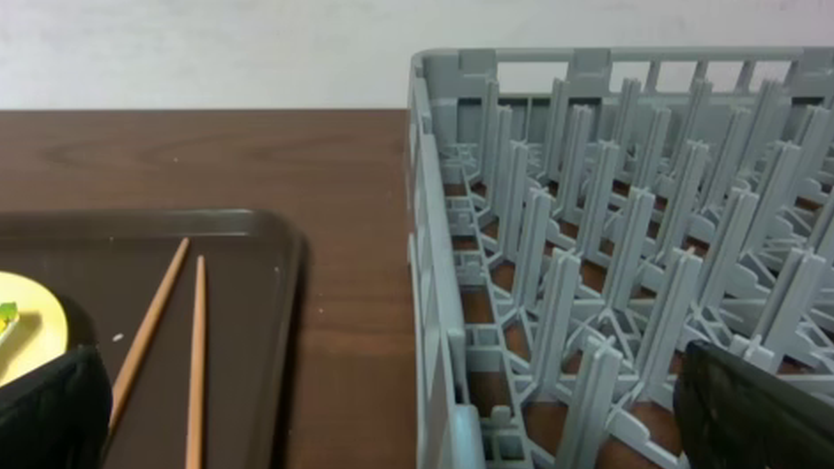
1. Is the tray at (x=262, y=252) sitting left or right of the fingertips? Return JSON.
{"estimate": "left"}
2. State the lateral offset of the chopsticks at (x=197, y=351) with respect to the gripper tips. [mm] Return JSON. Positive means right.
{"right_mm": -102}
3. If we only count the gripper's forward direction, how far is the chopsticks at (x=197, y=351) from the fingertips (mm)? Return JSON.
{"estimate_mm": 176}
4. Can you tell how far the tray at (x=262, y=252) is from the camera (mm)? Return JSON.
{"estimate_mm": 397}
